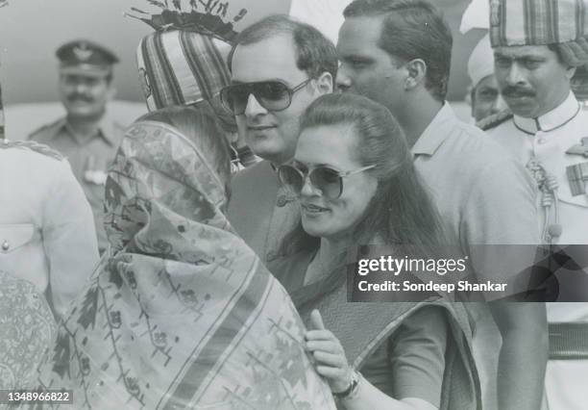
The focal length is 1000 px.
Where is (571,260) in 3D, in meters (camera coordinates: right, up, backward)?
(0.65, -0.13, -2.35)

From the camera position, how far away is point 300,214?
87.8 inches

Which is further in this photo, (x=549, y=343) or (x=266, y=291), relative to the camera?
(x=549, y=343)

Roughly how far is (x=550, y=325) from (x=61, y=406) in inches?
45.4

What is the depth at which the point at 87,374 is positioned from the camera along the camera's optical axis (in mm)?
1834

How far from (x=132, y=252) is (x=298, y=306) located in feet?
1.38

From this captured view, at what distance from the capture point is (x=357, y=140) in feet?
6.73

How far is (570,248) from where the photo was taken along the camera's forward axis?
236cm

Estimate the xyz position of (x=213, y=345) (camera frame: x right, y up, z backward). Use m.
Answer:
(-0.15, -0.26, -1.82)

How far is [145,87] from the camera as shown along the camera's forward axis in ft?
7.84

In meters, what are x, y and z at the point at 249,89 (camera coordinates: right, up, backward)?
(-0.10, 0.26, -2.27)

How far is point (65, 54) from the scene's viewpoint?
7.88 ft

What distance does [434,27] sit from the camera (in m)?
2.33

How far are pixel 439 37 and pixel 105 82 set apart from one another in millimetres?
804

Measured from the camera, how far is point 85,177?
2.40 metres

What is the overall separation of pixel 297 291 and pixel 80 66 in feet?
2.58

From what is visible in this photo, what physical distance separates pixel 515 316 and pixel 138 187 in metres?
0.98

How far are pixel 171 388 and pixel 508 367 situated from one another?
0.86 meters

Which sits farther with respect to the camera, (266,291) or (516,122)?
(516,122)

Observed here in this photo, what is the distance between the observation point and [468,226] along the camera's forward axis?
2.27m

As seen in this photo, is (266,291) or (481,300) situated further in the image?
(481,300)
